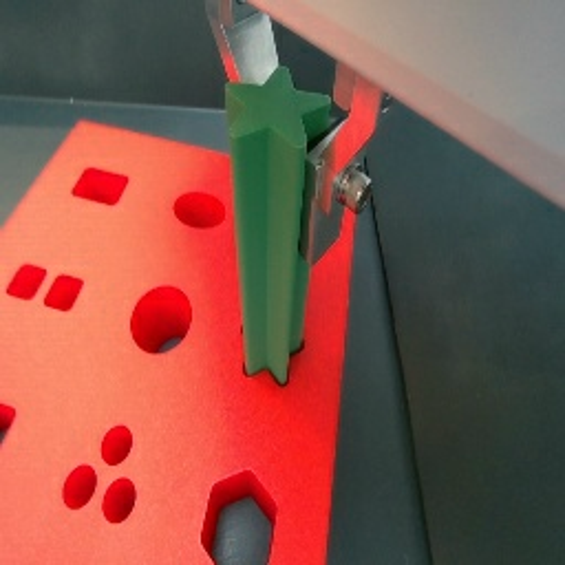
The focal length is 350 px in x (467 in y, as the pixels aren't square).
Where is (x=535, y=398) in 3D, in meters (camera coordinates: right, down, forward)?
(0.139, 0.047, 0.183)

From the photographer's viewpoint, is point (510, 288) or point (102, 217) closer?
point (510, 288)

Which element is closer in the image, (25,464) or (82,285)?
(25,464)

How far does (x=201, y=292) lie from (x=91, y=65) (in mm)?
261

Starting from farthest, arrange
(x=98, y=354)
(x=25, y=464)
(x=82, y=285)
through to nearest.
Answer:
(x=82, y=285) → (x=98, y=354) → (x=25, y=464)

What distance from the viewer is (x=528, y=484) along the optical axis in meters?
0.173

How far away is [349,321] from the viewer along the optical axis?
0.268 metres

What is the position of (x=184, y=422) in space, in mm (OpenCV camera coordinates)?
(-48, 55, 178)

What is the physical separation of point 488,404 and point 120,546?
0.661ft

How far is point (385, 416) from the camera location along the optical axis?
23.6cm

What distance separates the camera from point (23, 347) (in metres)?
0.191

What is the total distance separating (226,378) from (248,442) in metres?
0.029

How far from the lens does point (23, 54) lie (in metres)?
0.345

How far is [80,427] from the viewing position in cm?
17.4

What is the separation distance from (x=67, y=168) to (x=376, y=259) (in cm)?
25.0

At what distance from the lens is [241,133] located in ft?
0.376

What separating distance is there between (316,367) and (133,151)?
0.189 meters

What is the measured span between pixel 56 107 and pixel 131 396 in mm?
301

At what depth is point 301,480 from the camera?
0.556 feet

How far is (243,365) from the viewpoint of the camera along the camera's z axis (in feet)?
0.635

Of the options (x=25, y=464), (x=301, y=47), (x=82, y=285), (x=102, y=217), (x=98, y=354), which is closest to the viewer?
(x=25, y=464)

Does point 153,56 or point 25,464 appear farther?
point 153,56

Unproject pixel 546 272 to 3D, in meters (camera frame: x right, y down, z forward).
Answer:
(0.157, -0.004, 0.199)
